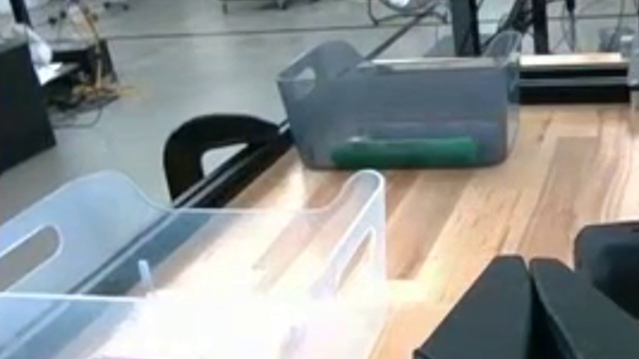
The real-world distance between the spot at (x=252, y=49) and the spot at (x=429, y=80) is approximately 395.5cm.
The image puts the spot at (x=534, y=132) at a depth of 67.6cm.
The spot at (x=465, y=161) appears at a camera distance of 62.8cm.
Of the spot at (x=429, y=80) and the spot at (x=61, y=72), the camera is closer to the spot at (x=429, y=80).
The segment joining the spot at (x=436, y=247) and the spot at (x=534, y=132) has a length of 21.7cm.
